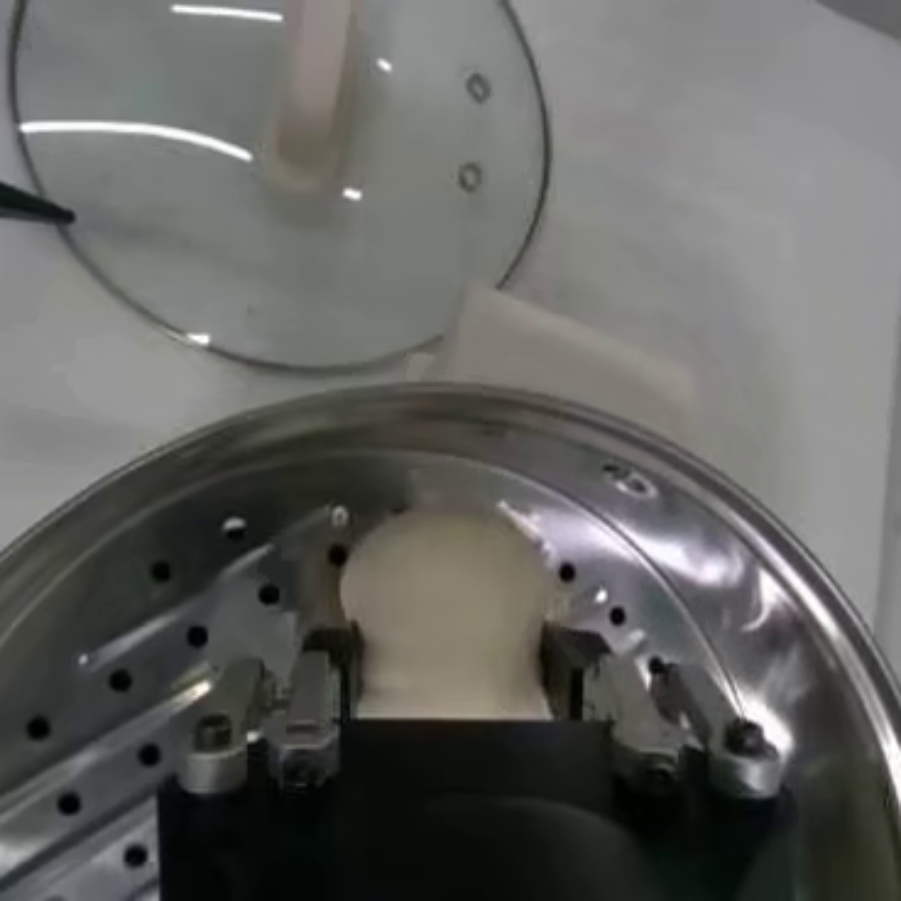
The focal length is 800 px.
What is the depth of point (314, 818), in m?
0.134
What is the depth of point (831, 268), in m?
0.510
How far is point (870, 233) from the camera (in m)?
0.523
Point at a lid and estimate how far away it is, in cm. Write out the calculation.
Position in the image: (287, 150)
Opposite edges: (37, 183), (544, 183)
Apparent size = 544 - 37 = 507 px
True size ≈ 26.1 cm
Depth = focal length × true size / apparent size = 800 × 26.1 / 507 = 41.2 cm
